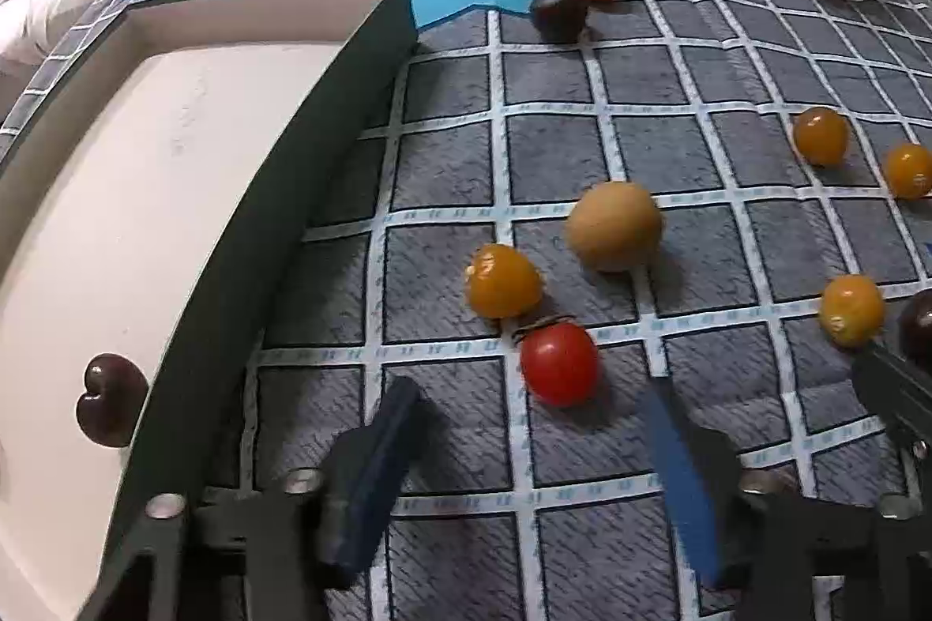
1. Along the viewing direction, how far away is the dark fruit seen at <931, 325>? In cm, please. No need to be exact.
12 centimetres.
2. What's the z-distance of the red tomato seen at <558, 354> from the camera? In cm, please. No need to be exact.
11 centimetres.
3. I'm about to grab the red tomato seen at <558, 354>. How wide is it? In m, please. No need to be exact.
0.02 metres.
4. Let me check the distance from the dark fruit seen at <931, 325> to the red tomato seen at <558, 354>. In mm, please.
120 millimetres.
